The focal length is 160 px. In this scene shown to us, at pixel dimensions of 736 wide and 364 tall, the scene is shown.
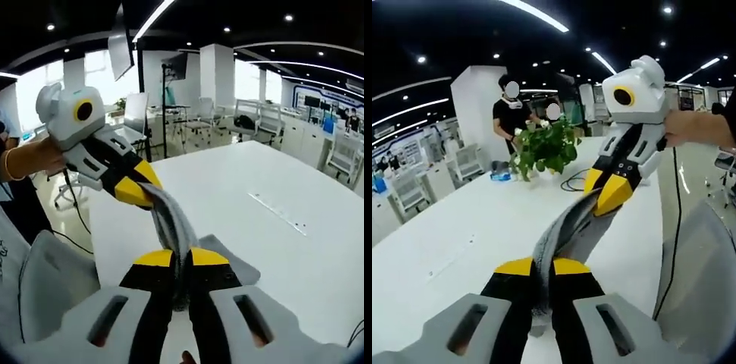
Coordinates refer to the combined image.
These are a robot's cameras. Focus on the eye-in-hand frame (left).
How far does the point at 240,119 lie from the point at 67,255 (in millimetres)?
2838

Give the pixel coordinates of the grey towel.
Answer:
(176,220)

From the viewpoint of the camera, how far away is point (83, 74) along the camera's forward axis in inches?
123.10

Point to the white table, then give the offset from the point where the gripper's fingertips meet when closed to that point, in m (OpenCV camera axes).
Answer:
(290, 250), offset (0.301, 0.147, 0.222)

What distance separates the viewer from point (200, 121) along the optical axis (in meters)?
3.310

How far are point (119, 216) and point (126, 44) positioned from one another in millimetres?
694

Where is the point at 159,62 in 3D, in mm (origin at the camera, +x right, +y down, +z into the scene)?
(-668, -3716, 3965)

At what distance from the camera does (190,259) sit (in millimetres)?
97

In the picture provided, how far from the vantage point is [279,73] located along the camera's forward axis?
5096 millimetres

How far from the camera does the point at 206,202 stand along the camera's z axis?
0.558 m

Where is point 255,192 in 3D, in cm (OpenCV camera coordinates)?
(29.2, 4.2, 59.6)

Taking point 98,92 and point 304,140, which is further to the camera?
point 304,140

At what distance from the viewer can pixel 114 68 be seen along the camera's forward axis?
80.3 cm

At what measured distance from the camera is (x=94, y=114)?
0.163m

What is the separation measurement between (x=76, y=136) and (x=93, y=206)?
1.496 feet

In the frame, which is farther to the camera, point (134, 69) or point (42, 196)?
point (134, 69)

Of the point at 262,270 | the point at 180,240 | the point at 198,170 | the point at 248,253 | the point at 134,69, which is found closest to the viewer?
the point at 180,240

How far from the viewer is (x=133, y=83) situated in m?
3.981

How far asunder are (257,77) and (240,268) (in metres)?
6.905
